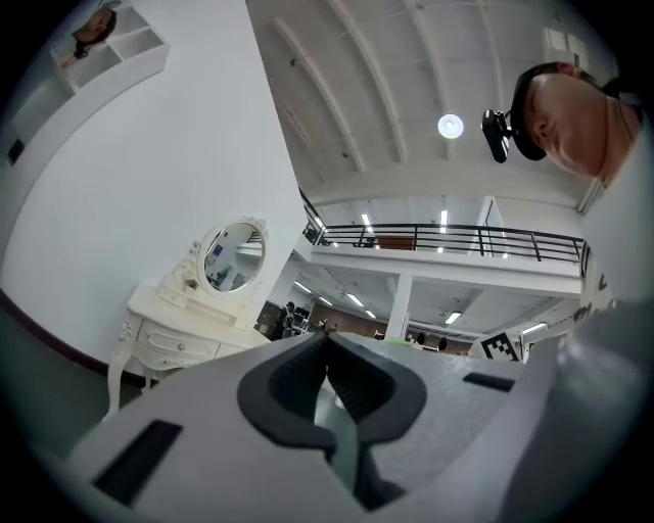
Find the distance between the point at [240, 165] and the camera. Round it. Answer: The depth is 99 cm.
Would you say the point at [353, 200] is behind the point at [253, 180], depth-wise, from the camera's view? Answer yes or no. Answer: yes
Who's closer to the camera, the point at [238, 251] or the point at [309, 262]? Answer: That's the point at [238, 251].
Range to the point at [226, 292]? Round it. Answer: The camera is 101 cm from the point at [226, 292].
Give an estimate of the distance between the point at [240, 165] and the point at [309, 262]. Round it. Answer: Best guess: 318 cm.
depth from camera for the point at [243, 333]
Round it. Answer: Approximately 96 cm.
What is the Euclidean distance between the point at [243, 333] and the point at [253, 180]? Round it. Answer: About 118 cm, straight-line.
